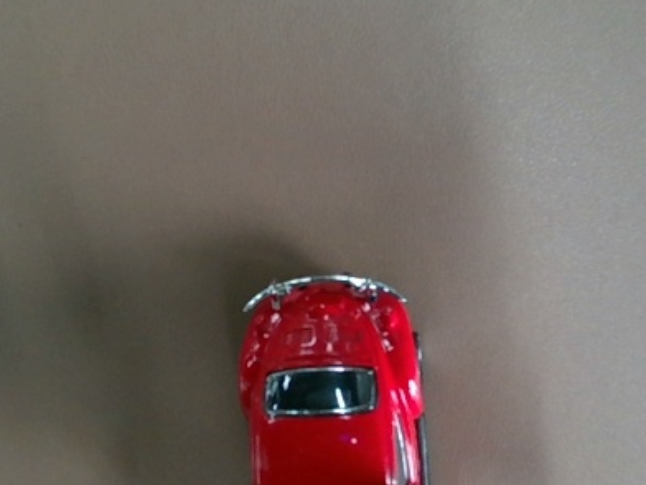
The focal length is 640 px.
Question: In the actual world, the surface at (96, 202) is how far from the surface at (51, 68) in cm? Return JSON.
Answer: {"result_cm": 3.6}

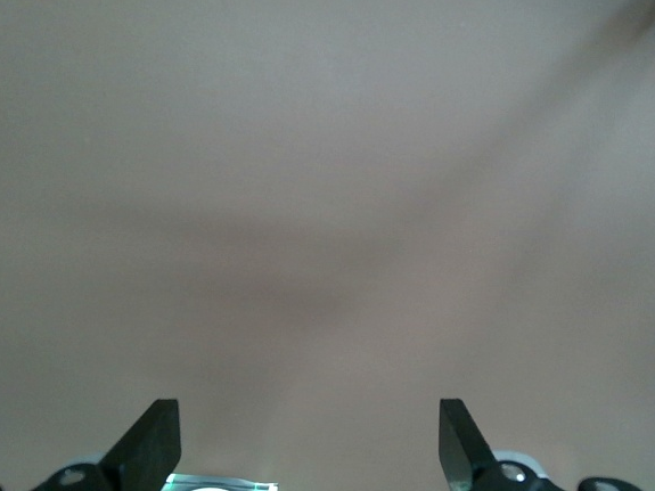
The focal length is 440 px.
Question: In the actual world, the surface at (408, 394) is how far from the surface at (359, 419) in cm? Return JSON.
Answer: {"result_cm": 9.0}

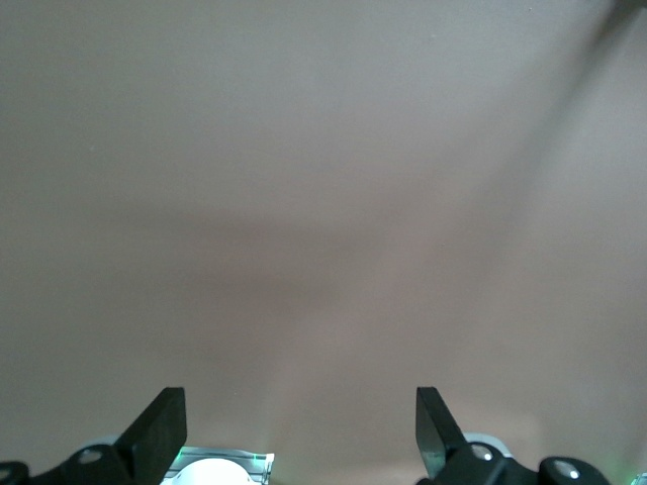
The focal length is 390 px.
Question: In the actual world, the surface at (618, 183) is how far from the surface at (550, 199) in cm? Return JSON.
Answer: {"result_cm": 12.7}

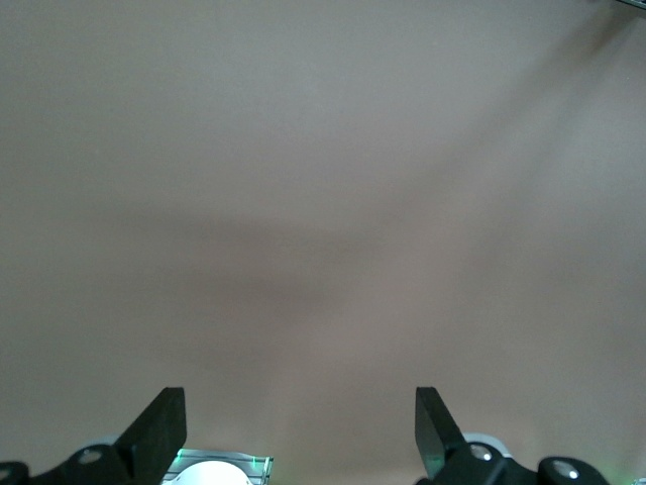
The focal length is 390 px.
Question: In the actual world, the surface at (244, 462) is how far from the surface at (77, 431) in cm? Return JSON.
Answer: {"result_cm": 29.2}

